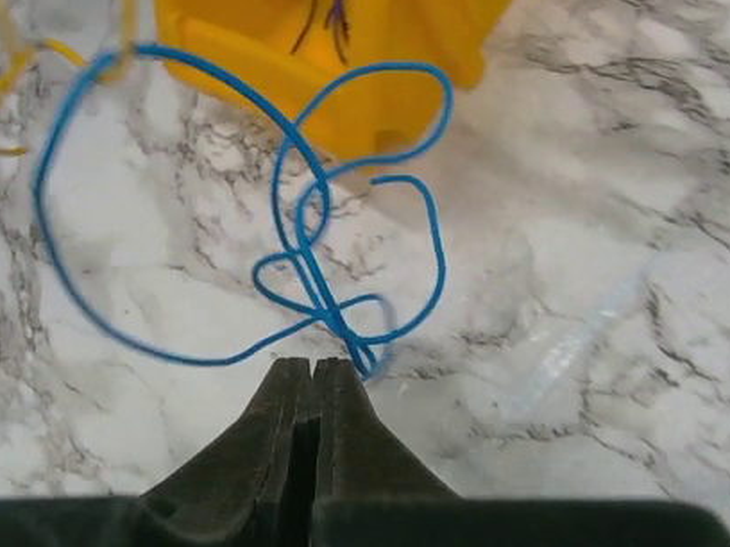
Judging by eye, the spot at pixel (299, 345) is ten inches from the camera.
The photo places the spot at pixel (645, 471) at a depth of eight inches.
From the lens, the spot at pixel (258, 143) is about twelve inches away.
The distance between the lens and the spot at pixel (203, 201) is twelve inches.
